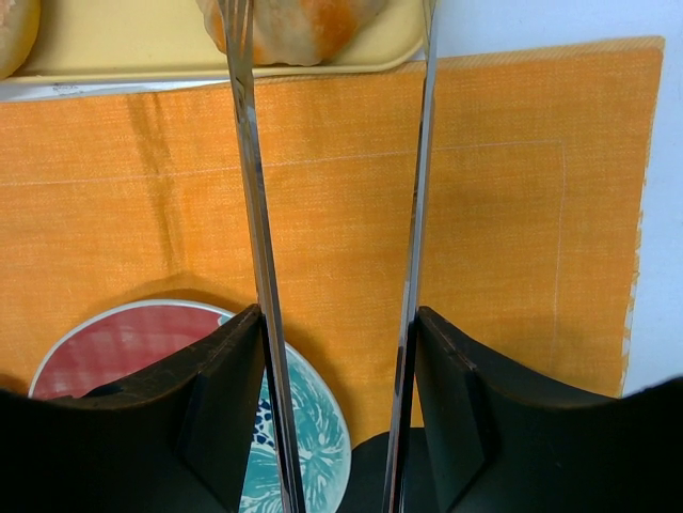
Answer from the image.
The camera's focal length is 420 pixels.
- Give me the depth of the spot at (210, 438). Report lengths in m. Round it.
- I'd say 0.09 meters.
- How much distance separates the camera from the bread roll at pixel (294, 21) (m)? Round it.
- It's about 0.20 meters away.
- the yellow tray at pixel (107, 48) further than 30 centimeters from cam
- No.
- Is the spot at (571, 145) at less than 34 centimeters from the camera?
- Yes.
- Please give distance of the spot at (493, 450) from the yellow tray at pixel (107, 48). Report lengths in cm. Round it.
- Looks like 27 centimeters.
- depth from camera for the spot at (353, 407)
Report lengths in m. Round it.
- Around 0.29 meters.
